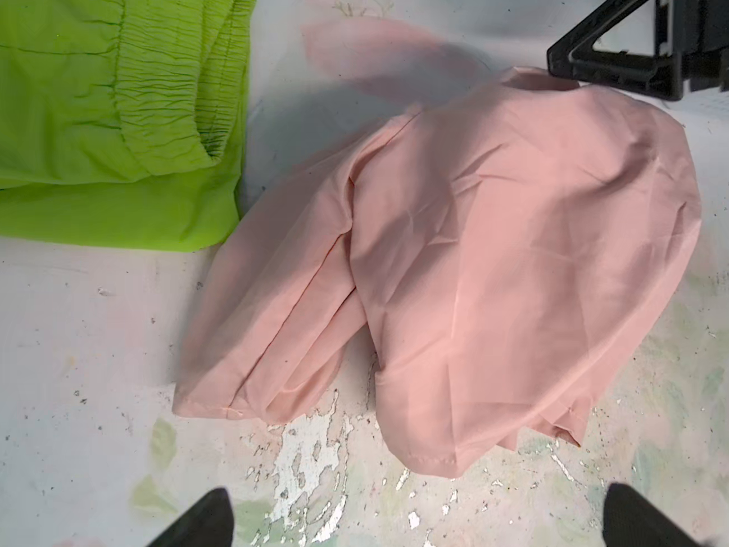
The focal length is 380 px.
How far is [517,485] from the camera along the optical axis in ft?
1.06

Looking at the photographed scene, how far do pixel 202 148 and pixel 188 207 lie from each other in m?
0.04

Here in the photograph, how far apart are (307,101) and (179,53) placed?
3.65 inches

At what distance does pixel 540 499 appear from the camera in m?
0.32

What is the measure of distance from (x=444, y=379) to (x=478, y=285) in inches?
2.07

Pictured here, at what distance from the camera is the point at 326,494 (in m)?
0.29

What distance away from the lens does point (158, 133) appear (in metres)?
0.27

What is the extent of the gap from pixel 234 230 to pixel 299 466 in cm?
17.0

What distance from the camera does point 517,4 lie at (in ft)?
1.27

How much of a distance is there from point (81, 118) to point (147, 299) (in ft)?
0.37

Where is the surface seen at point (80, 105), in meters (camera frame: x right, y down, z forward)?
(-0.172, -0.097, 0.265)

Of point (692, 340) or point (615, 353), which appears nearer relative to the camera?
point (615, 353)

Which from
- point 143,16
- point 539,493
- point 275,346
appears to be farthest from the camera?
point 539,493

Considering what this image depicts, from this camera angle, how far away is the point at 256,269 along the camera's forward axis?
262 millimetres

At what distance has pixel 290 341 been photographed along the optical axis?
24.3cm

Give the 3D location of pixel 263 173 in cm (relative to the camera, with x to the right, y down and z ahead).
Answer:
(-7.7, -7.3, 31.6)

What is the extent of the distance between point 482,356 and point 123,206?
0.836 feet

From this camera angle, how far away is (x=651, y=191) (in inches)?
8.01

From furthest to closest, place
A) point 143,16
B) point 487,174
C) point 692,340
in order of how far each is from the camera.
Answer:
1. point 692,340
2. point 143,16
3. point 487,174

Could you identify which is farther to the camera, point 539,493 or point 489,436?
point 539,493

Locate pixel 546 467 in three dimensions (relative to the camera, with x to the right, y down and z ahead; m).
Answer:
(0.170, 0.170, 0.329)

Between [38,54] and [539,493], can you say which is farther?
[539,493]

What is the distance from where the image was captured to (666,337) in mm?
372
